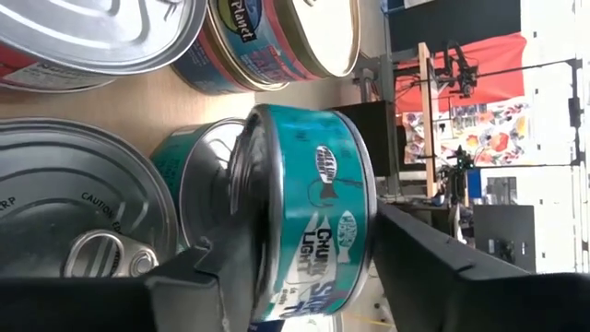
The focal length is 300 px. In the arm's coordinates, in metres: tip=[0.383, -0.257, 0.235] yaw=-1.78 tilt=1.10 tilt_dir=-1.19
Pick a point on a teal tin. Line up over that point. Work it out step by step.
Teal tin: at (313, 212)
Where the gripper would land: (205, 214)
Error right in the image ~ -0.022 m (measured in the arm's xy plane; from this camera angle, the point appears right of the landing spot)
Error up in the image ~ 0.001 m
Image right, in the arm's axes = (cos(yaw), sin(yaw)) = (cos(-1.78), sin(-1.78)) = (-0.208, -0.978)
Image up, in the arm's axes = (-sin(yaw), cos(yaw)) = (0.978, -0.208)
Move = error right * image right + error up * image up = -0.022 * (-0.208, -0.978) + 0.001 * (0.978, -0.208) = (0.006, 0.021) m
Goal = tip + move = (0.383, -0.257) + (0.006, 0.021) = (0.389, -0.236) m
Distance to move = sqrt(0.006**2 + 0.021**2) = 0.022 m
Lined up already (within 0.02 m)? 0.022 >= 0.02, so no
